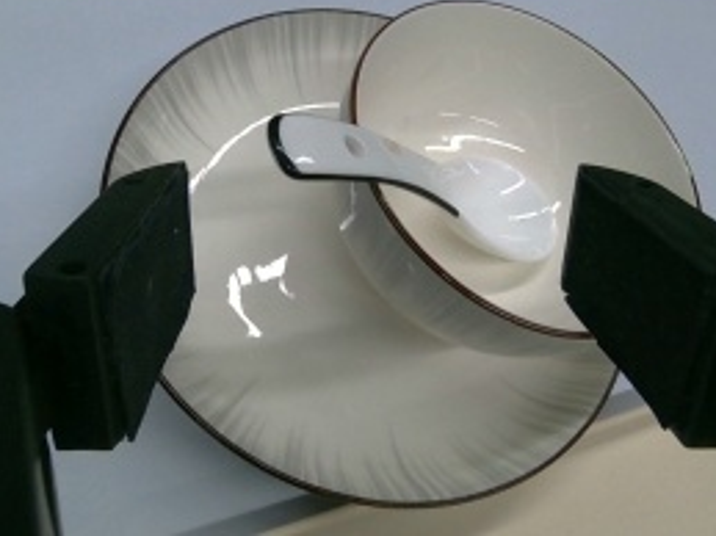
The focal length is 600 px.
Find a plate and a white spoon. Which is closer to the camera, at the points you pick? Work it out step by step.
Plate: at (393, 418), depth ≈ 19.0 cm
White spoon: at (324, 147), depth ≈ 13.5 cm
Comparison: 13.5 < 19.0
Answer: white spoon
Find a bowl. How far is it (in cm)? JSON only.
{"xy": [482, 84], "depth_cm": 21.5}
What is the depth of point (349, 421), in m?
0.186
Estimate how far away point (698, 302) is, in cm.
7.5
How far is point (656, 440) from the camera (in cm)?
21.4
